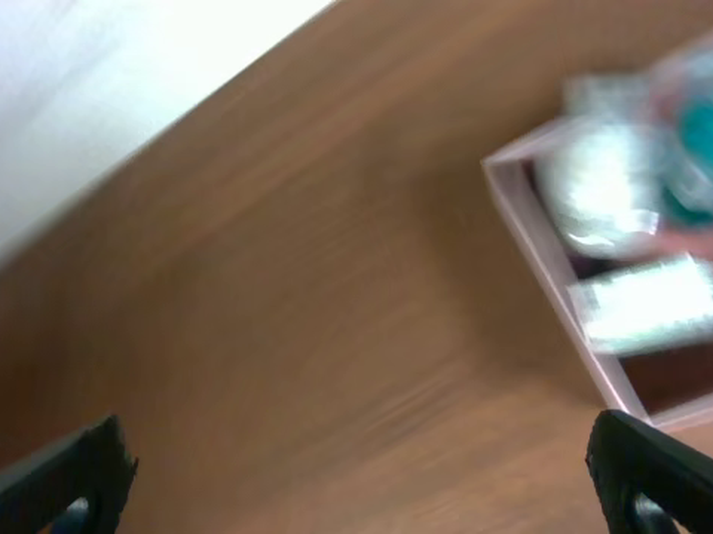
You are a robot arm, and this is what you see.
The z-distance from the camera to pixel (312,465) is 0.433 meters.
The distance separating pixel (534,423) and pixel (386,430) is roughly 0.121 meters.
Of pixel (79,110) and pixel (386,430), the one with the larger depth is pixel (79,110).
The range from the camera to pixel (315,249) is 0.469 meters.
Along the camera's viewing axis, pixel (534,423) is 0.373 meters out.
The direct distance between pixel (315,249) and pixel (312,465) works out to 0.198 meters.
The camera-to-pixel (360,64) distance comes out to 0.487 meters.
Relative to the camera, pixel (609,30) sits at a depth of 0.403 meters.
